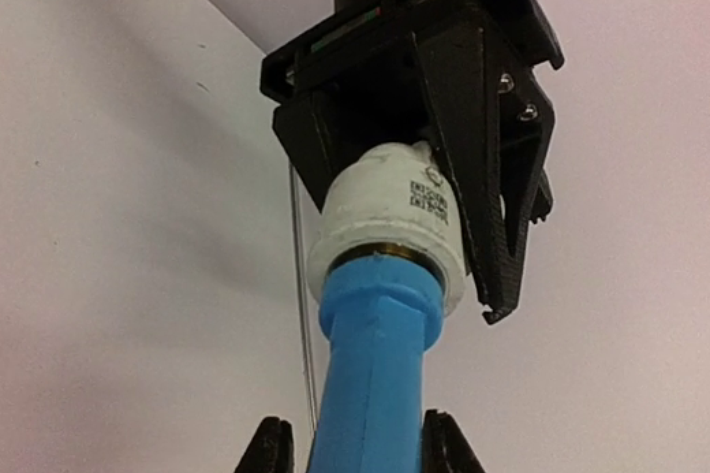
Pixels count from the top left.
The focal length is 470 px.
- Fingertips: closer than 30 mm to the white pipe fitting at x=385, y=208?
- No
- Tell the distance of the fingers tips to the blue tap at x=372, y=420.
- Roughly 2.8 cm
